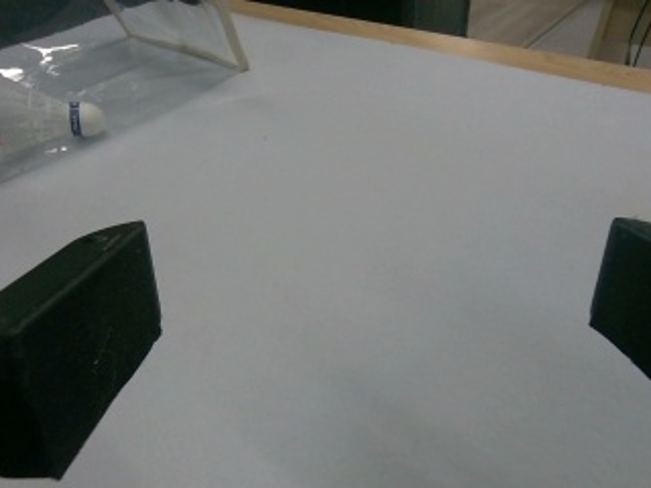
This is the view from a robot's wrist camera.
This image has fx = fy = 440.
depth check: the point at (78,395) beyond the rounded white cork seen at (88,118)?
nope

How far away does the point at (534,167) sit from the point where this was shot, in centimetres?
27.7

Is the point at (352,308) further back in the scene than the point at (15,295)?
yep

What is the Euclidean distance between the rounded white cork seen at (88,118) and the point at (78,395), in centimetres?
33.5

Of the point at (165,47) and the point at (304,192), which sits deeper in the scene?
point at (165,47)

Guess how far the point at (556,328) is from the lens. I need it in centimetres.
19.0

